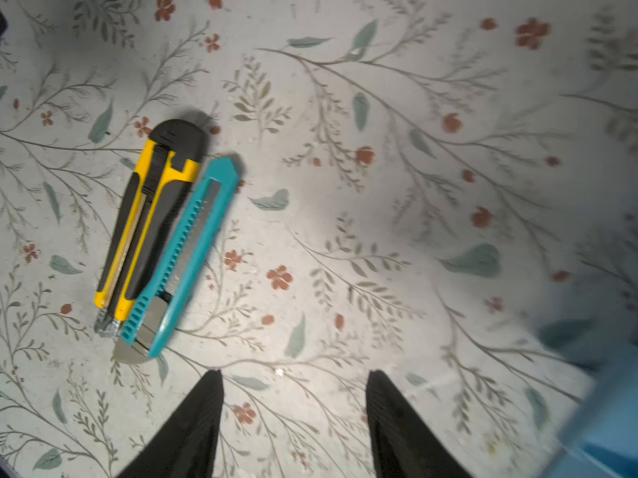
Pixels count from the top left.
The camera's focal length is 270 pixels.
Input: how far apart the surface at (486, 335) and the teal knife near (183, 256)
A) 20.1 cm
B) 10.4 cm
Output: A
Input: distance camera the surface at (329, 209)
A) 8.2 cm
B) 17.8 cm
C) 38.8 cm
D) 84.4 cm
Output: B
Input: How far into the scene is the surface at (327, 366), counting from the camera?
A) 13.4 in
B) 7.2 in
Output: B
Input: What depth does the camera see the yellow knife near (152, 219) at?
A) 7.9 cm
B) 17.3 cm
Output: B
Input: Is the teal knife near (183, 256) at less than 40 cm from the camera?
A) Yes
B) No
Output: A
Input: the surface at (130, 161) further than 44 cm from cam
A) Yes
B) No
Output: B
